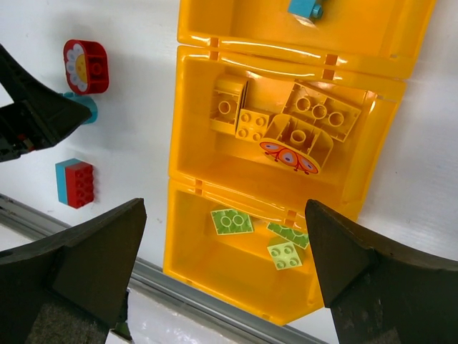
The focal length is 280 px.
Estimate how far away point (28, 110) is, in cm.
27.1
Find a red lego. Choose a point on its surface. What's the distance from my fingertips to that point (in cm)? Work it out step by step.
Where the fingertips would meet: pixel (224, 206), depth ≈ 14.9 cm
Red lego: pixel (84, 56), depth ≈ 32.5 cm
Forward = object depth − fingertip depth = 32.5 − 14.9 = 17.6 cm
Right of the fingertips ≈ -17.0 cm
Down from the fingertips ≈ -15.1 cm
Straight-line distance = √(forward² + right² + down²) = √(17.6² + (-17.0)² + (-15.1)²) = 28.8 cm
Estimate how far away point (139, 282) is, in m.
0.471
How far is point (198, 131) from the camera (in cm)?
28.0
